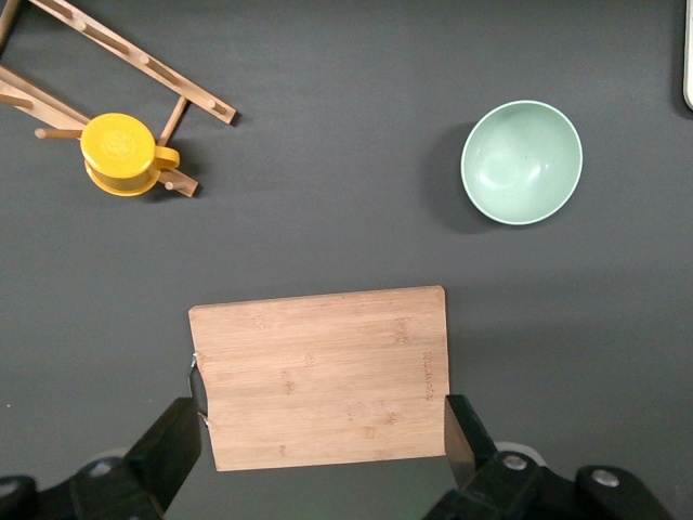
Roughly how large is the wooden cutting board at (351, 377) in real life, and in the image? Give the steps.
Real size ≈ 32.3 cm
Edge pixels: (206, 389), (448, 370)
Size in pixels = sqrt((448 - 206)^2 + (389 - 370)^2) = 243 px
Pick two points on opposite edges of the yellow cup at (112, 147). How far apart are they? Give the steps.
Real size ≈ 9.2 cm
Edge pixels: (86, 126), (155, 183)
Size in pixels = sqrt((155 - 86)^2 + (183 - 126)^2) = 89 px
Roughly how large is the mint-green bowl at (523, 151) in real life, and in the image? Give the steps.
Real size ≈ 13.6 cm
Edge pixels: (521, 101), (521, 224)
Size in pixels = 224 - 101 = 123 px
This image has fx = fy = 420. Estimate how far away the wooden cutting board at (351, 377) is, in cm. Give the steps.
Distance = focal length * real size / size in pixels = 420 * 32.3 / 243 = 55.8 cm
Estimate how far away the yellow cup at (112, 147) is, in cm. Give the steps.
Distance = focal length * real size / size in pixels = 420 * 9.2 / 89 = 43.4 cm
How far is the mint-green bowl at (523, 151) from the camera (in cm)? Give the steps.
Distance = focal length * real size / size in pixels = 420 * 13.6 / 123 = 46.4 cm
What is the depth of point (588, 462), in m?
0.586
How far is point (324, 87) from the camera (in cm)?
50.0
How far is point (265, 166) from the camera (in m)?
0.517
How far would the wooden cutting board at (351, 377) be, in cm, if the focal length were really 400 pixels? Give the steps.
Distance = focal length * real size / size in pixels = 400 * 32.3 / 243 = 53.2 cm
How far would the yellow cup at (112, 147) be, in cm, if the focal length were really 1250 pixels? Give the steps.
Distance = focal length * real size / size in pixels = 1250 * 9.2 / 89 = 129.2 cm
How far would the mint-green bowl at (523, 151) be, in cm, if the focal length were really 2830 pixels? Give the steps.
Distance = focal length * real size / size in pixels = 2830 * 13.6 / 123 = 312.9 cm
